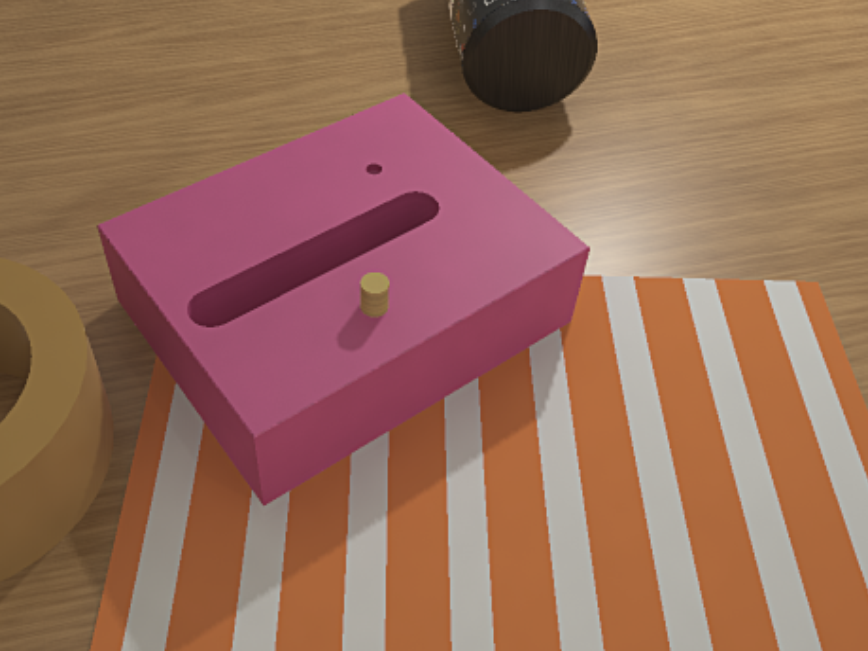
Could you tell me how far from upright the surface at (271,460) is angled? around 0°
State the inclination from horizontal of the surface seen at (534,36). around 90°
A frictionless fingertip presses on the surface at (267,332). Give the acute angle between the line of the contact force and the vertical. around 0°
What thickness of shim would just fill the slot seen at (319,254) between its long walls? around 2cm
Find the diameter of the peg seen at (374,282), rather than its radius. around 1cm
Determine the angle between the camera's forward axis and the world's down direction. around 40°
